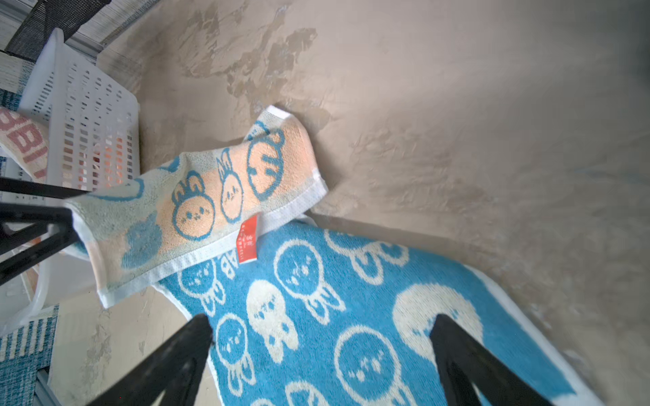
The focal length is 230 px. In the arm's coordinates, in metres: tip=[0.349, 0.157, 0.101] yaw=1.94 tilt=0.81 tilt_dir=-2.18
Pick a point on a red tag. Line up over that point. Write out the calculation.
Red tag: at (247, 239)
Where the gripper would land: (374, 295)
Gap right in the picture ≈ -0.106 m
Gap up in the picture ≈ 0.038 m
Picture right, in the arm's axes = (cos(yaw), sin(yaw)) = (cos(1.94), sin(1.94)) = (-0.361, 0.933)
Picture up, in the arm's axes = (-sin(yaw), cos(yaw)) = (-0.933, -0.361)
Move = gap right * picture right + gap up * picture up = -0.106 * (-0.361, 0.933) + 0.038 * (-0.933, -0.361) = (0.003, -0.113) m
Goal = tip + move = (0.349, 0.157) + (0.003, -0.113) = (0.352, 0.044) m
Distance to move = sqrt(0.003^2 + (-0.113)^2) = 0.113 m
Lined up already (within 0.02 m)? 0.113 >= 0.02, so no
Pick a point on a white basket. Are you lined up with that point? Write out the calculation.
White basket: at (73, 97)
Where the gripper would land: (374, 295)
Gap right in the picture ≈ -0.371 m
Gap up in the picture ≈ 0.215 m
Picture right, in the arm's axes = (cos(yaw), sin(yaw)) = (cos(1.94), sin(1.94)) = (-0.361, 0.933)
Picture up, in the arm's axes = (-sin(yaw), cos(yaw)) = (-0.933, -0.361)
Move = gap right * picture right + gap up * picture up = -0.371 * (-0.361, 0.933) + 0.215 * (-0.933, -0.361) = (-0.067, -0.424) m
Goal = tip + move = (0.349, 0.157) + (-0.067, -0.424) = (0.282, -0.267) m
Distance to move = sqrt((-0.067)^2 + (-0.424)^2) = 0.429 m
Lined up (within 0.02 m)? 0.429 >= 0.02, so no
